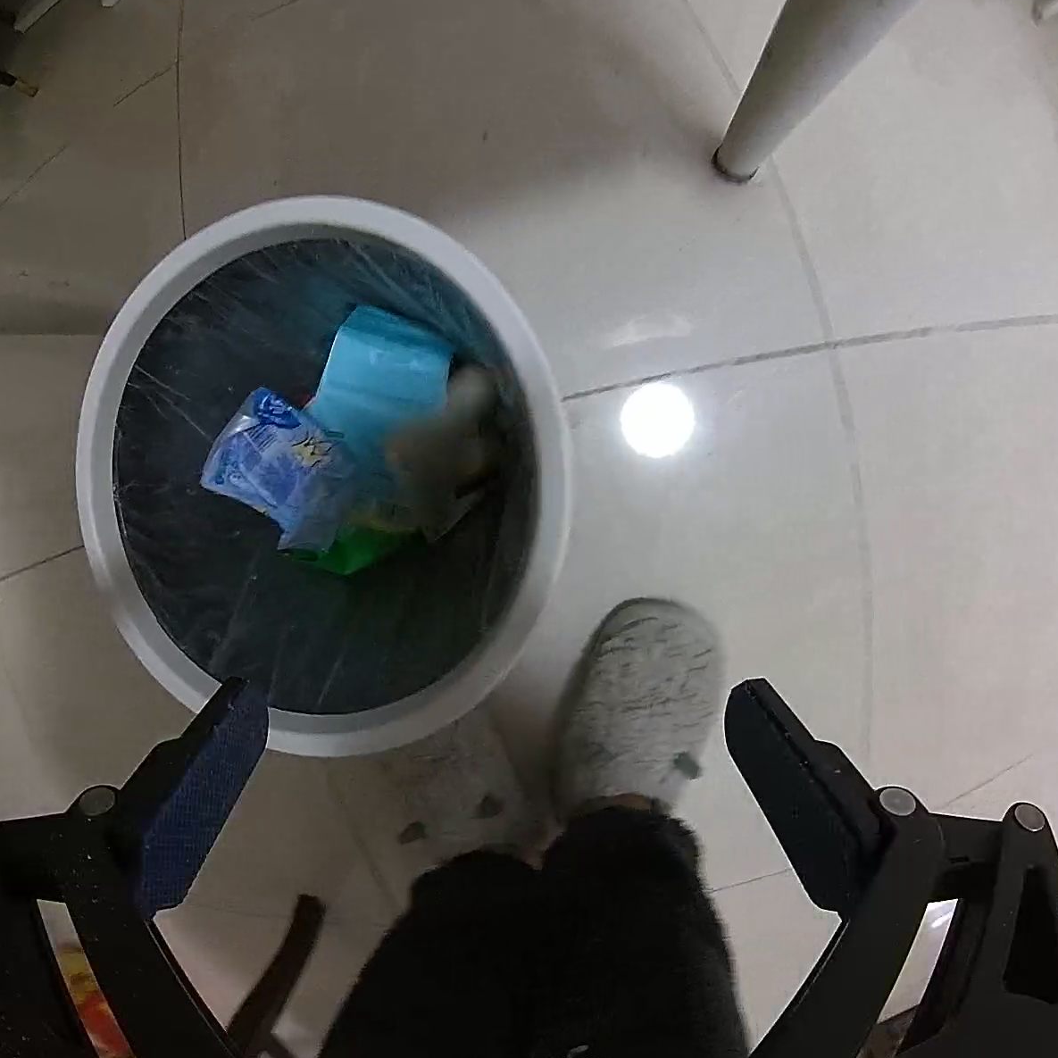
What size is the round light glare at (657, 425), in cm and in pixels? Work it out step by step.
Actual span ≈ 4.9 cm
Edges: (657, 380), (657, 459)
Span in the image = 459 − 380 = 79 px
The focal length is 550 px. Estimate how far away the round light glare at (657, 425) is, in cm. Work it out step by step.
Depth = focal length × actual span / span in the image = 550 × 4.9 / 79 = 34.1 cm
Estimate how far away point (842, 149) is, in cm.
26.4
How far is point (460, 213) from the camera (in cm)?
31.0
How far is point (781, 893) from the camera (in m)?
0.362
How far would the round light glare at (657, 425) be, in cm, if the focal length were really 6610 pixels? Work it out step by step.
Depth = focal length × actual span / span in the image = 6610 × 4.9 / 79 = 410.0 cm
